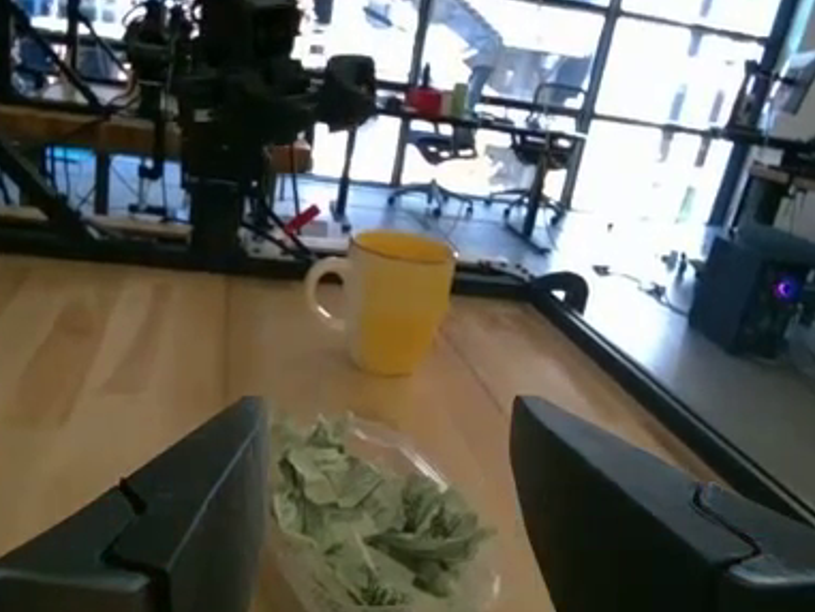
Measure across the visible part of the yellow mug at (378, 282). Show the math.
Real span ≈ 11.4 cm
Opposite edges: (363, 369), (388, 232)
Span in the image = √((388 − 363)² + (369 − 232)²) = 139 px
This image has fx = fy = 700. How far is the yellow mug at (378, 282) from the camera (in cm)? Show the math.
Depth = focal length × real span ÷ span in the image = 700 × 11.4 ÷ 139 = 57.4 cm
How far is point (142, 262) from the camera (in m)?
0.734
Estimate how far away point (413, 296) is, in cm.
53.2
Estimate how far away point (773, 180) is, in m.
3.276
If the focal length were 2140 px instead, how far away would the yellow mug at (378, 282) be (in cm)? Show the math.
Depth = focal length × real span ÷ span in the image = 2140 × 11.4 ÷ 139 = 175.5 cm
